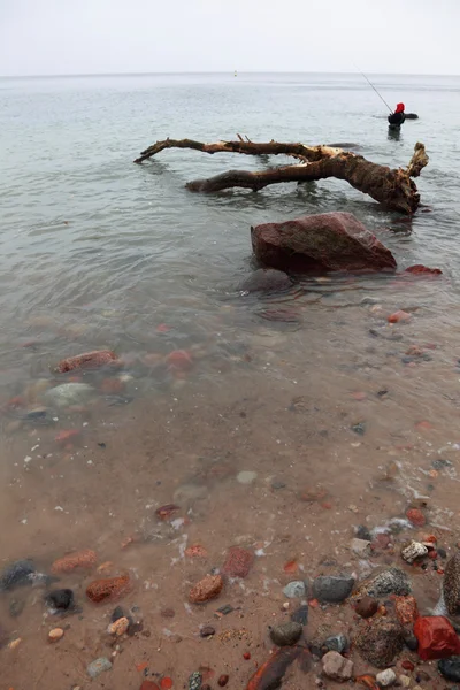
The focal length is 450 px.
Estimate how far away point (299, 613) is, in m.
3.182
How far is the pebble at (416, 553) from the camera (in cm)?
351.4
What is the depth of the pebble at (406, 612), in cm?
308.0
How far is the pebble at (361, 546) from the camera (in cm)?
367.9
